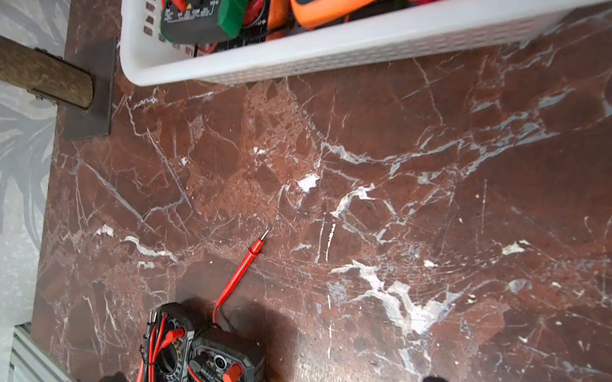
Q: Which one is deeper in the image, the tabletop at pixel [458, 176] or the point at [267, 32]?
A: point at [267, 32]
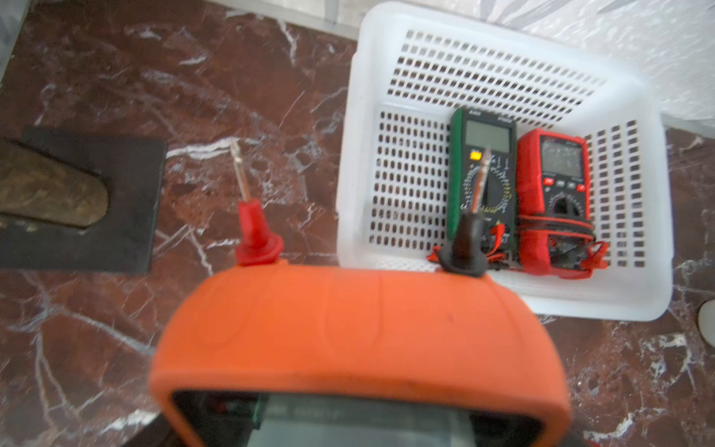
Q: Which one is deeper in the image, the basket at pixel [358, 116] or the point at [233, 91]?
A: point at [233, 91]
